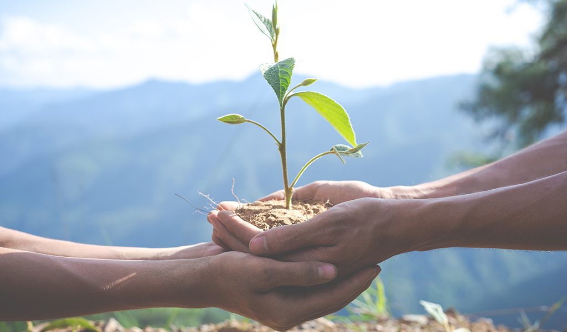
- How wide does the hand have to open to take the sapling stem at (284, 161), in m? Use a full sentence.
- From the image, the width of the sapling stem at (284, 161) is estimated at 0.004 m.
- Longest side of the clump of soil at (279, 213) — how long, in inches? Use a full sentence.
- The physical length of the clump of soil at (279, 213) comes to roughly 3.3 in.
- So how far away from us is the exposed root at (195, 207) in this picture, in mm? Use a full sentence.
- The z-distance from the camera to the exposed root at (195, 207) is 349 mm.
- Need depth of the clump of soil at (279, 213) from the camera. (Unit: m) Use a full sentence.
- Seen from the camera, the clump of soil at (279, 213) lies at a depth of 0.327 m.
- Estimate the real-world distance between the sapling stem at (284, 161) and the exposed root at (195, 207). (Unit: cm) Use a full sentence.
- distance from the sapling stem at (284, 161) to the exposed root at (195, 207) is roughly 9.1 cm
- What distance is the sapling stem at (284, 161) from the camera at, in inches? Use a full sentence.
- The estimated depth of the sapling stem at (284, 161) from the camera is 13.3 in.
